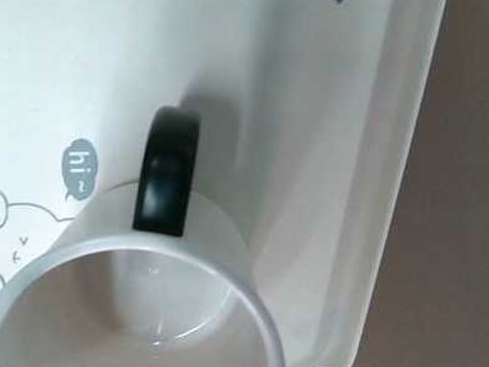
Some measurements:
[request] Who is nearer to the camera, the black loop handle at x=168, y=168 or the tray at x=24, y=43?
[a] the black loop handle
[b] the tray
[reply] a
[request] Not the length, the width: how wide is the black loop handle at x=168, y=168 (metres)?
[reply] 0.016 metres.
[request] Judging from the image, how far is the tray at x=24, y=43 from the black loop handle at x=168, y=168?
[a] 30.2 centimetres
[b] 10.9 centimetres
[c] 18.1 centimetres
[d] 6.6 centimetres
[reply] b
